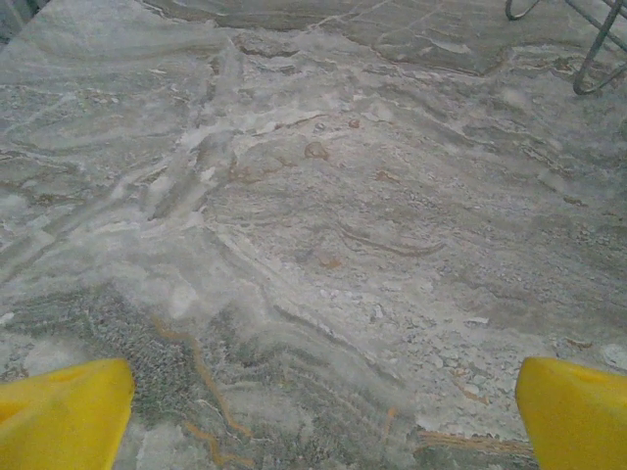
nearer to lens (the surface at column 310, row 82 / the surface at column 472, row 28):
The surface at column 310, row 82.
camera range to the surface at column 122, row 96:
25 cm.
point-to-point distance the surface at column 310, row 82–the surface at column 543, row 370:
23 cm.
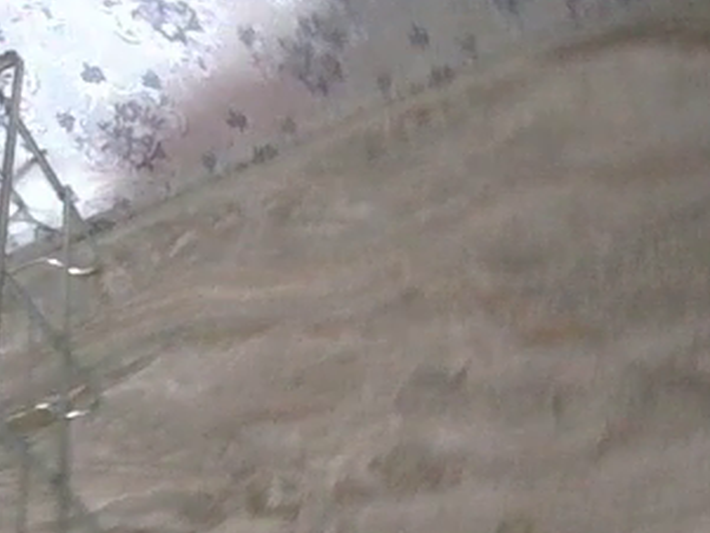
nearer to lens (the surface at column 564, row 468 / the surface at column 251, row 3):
The surface at column 564, row 468.
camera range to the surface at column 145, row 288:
51 cm.
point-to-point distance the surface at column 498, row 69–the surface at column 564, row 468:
26 cm.
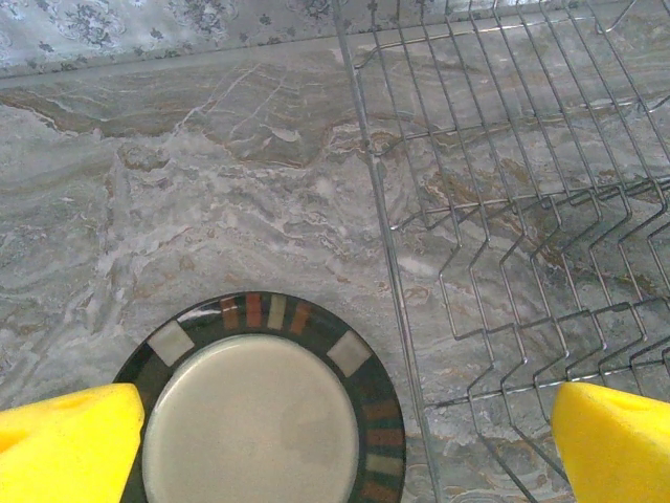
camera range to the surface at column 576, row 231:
37 cm.
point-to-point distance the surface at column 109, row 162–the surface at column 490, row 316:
38 cm.
